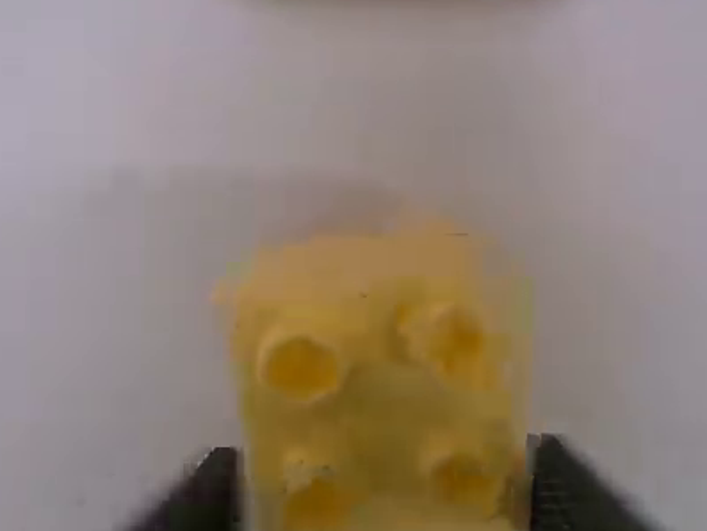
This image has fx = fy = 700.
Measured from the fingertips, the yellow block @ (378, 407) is 19 mm away.
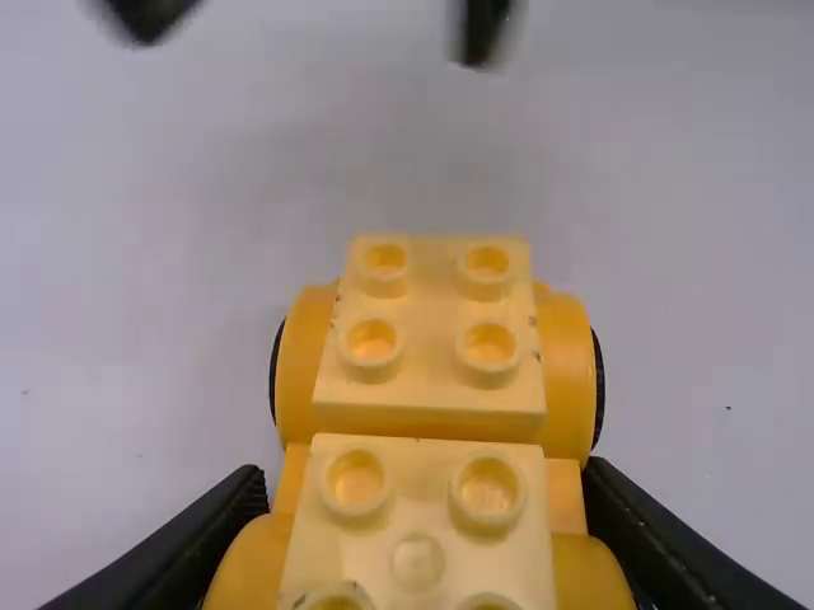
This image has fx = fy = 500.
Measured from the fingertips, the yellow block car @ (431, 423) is 31 mm away.
